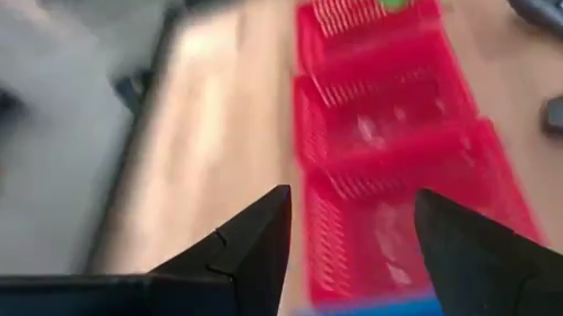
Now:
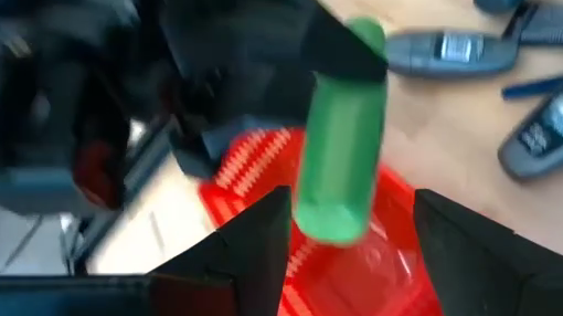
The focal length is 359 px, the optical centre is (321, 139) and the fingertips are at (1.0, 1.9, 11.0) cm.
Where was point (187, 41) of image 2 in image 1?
out of view
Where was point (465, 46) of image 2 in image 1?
out of view
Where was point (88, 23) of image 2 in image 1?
out of view
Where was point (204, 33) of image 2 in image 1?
out of view
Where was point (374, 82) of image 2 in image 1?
out of view
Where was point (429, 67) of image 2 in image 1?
[543, 11]
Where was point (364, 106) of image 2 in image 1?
out of view
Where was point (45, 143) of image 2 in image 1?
out of view
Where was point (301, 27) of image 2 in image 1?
out of view
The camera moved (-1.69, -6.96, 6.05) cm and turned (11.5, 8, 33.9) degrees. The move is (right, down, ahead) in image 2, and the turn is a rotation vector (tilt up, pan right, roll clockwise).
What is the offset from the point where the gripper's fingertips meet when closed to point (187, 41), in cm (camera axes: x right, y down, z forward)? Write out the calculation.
In image 1: out of view, so can't triangulate
Depth by eye ~ 11.3 cm
Right of the camera = (x - centre x) * depth / focal length = (187 - 321) * 11.3 / 359 = -4.2 cm
Down from the camera = (y - centre y) * depth / focal length = (41 - 139) * 11.3 / 359 = -3.1 cm
From the fingertips = (right, down, depth) - fingertips = (-4.2, -3.1, 11.3) - (1.0, 1.9, 11.0) = (-5.2, -5.0, 0.3) cm
Is that point where the fingertips would close? no
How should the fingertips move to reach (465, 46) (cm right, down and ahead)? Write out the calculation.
In image 1: out of view, so can't triangulate
Depth by eye ~ 29.9 cm
Right of the camera = (x - centre x) * depth / focal length = (465 - 321) * 29.9 / 359 = 12.0 cm
Down from the camera = (y - centre y) * depth / focal length = (46 - 139) * 29.9 / 359 = -7.7 cm
From the fingertips = (right, down, depth) - fingertips = (12.0, -7.7, 29.9) - (1.0, 1.9, 11.0) = (11.0, -9.6, 18.9) cm
Is that point where the fingertips would close? no
